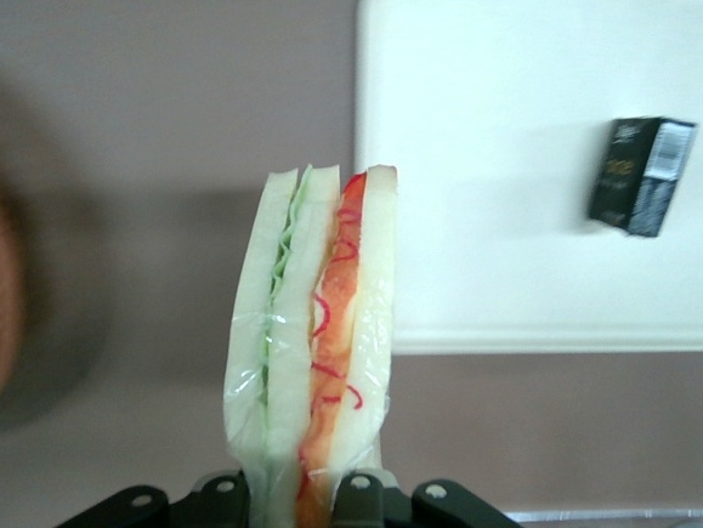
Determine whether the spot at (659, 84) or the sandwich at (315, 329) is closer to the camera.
The sandwich at (315, 329).

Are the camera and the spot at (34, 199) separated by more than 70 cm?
No.

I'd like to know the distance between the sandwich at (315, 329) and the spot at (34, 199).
29.2 cm.

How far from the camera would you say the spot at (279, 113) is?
31.9 cm.

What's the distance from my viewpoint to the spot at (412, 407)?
38.0 cm.

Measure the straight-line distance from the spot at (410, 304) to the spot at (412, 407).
9.0 cm.

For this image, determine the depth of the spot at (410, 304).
35.5 cm.

